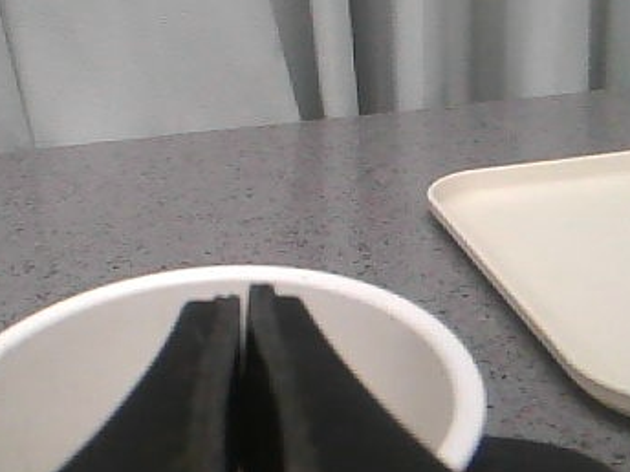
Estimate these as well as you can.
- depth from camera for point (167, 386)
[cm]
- Its depth is about 9.1 cm.
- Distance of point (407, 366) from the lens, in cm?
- That's 18.0 cm.
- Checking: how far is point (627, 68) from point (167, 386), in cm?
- ~68.1 cm
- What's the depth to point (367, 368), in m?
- Close to 0.189 m.
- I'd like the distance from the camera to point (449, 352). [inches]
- Around 6.6 in.
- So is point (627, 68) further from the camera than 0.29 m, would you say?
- Yep.
